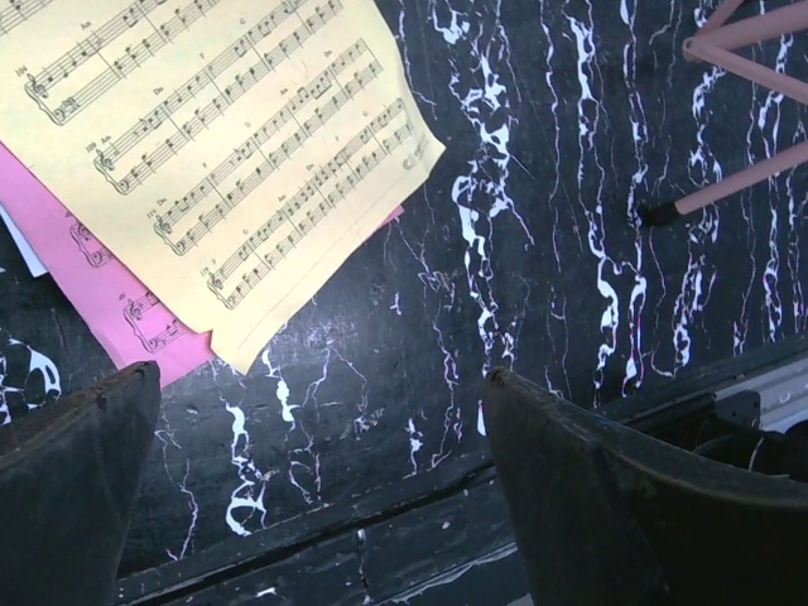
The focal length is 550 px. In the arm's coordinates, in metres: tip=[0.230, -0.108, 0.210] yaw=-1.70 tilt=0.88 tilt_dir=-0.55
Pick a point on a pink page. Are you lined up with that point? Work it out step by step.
Pink page: at (138, 331)
Going straight down, the gripper lands at: (189, 313)
Error right in the image ≈ -0.026 m
Error up in the image ≈ -0.008 m
Image right, in the arm's axes = (cos(yaw), sin(yaw)) = (cos(-1.70), sin(-1.70)) = (-0.129, -0.992)
Image up, in the arm's axes = (-sin(yaw), cos(yaw)) = (0.992, -0.129)
Move = error right × image right + error up × image up = -0.026 × (-0.129, -0.992) + (-0.008) × (0.992, -0.129) = (-0.005, 0.027) m
Target = tip + move = (0.230, -0.108) + (-0.005, 0.027) = (0.225, -0.081) m
Length of the move = √((-0.005)² + 0.027²) = 0.027 m
Lined up (within 0.02 m)? 0.027 ≥ 0.02, so no
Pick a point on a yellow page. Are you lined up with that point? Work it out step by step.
Yellow page: at (212, 120)
Going straight down, the gripper lands at: (189, 313)
Error right in the image ≈ 0.014 m
Error up in the image ≈ 0.103 m
Image right, in the arm's axes = (cos(yaw), sin(yaw)) = (cos(-1.70), sin(-1.70)) = (-0.129, -0.992)
Image up, in the arm's axes = (-sin(yaw), cos(yaw)) = (0.992, -0.129)
Move = error right × image right + error up × image up = 0.014 × (-0.129, -0.992) + 0.103 × (0.992, -0.129) = (0.100, -0.027) m
Target = tip + move = (0.230, -0.108) + (0.100, -0.027) = (0.330, -0.135) m
Length of the move = √(0.100² + (-0.027)²) = 0.104 m
Lined up (within 0.02 m)? 0.104 ≥ 0.02, so no
